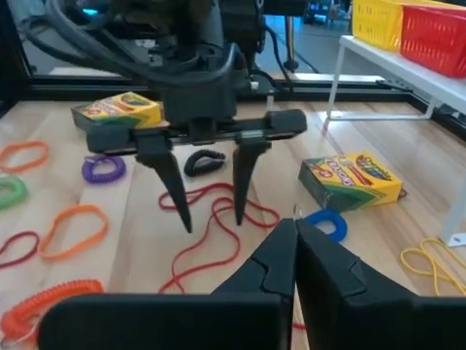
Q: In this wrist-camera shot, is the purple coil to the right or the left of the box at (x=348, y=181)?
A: left
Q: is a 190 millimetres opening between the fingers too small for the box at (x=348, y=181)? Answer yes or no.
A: no
